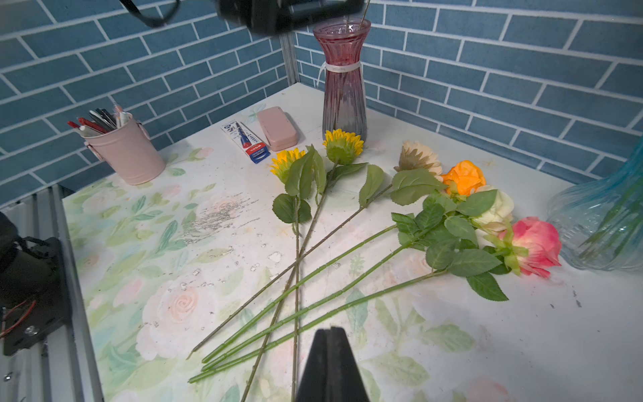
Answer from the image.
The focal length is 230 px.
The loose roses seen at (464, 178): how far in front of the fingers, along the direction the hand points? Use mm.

297 millimetres

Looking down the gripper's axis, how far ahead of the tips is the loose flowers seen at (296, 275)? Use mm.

195 millimetres

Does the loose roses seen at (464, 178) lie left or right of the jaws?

right

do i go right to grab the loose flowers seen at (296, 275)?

no

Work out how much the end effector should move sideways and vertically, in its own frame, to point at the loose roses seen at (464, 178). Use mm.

right by 228 millimetres and down by 38 millimetres

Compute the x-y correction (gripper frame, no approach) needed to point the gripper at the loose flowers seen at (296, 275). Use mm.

left by 44 millimetres and down by 143 millimetres

